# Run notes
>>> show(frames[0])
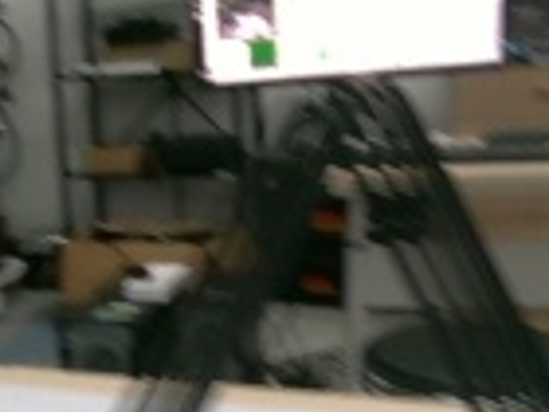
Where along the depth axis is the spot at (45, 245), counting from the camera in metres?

3.33 meters.

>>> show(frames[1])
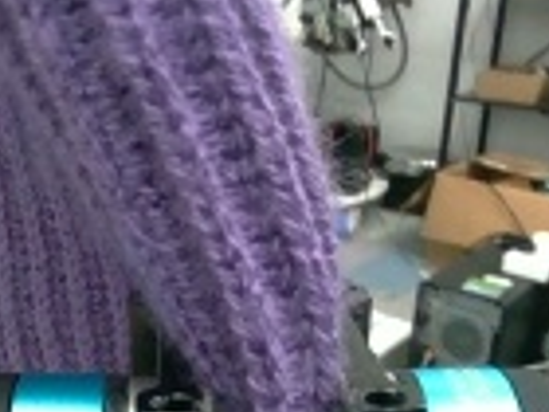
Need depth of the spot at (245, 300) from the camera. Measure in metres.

0.08 meters.

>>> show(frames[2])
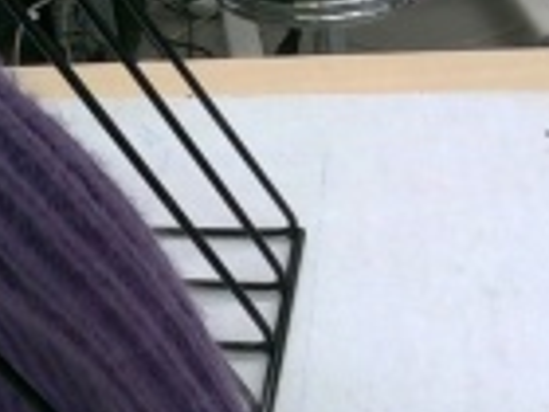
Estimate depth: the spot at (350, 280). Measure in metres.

0.32 meters.

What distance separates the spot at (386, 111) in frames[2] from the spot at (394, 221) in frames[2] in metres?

0.08 meters.

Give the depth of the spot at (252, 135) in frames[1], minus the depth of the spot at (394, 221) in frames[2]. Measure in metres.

-0.27 meters.

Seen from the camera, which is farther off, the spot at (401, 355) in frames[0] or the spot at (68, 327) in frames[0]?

The spot at (68, 327) in frames[0].

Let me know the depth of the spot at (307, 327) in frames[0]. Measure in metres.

2.74 meters.

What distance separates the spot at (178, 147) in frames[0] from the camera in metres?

3.20 meters.

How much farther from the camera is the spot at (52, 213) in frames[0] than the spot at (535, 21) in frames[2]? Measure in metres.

1.72 meters.

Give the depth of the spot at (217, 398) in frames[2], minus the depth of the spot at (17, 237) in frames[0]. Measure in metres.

-3.27 meters.

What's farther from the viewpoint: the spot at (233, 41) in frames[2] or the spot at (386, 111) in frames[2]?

The spot at (233, 41) in frames[2].

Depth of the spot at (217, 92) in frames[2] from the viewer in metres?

0.48 meters.

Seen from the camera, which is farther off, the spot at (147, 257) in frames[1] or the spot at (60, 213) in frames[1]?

The spot at (60, 213) in frames[1].

